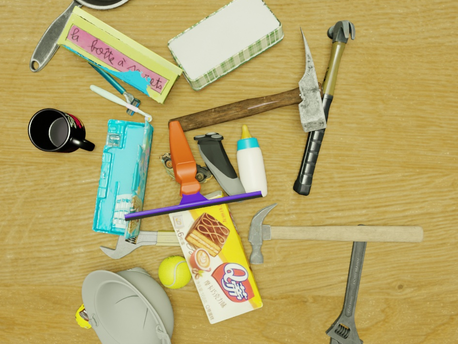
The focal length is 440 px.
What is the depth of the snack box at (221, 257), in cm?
85.7
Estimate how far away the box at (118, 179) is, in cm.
84.9
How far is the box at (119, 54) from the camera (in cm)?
83.9
